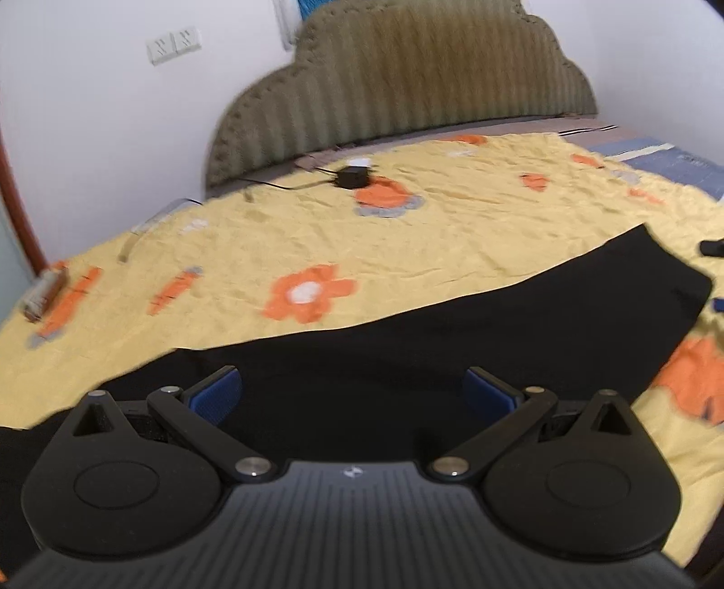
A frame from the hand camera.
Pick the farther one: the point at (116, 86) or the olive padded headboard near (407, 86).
The olive padded headboard near (407, 86) is further away.
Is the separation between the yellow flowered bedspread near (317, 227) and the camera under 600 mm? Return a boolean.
true
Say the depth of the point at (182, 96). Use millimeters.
869 mm or so.
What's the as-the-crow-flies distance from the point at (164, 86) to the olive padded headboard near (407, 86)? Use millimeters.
roughly 857 mm
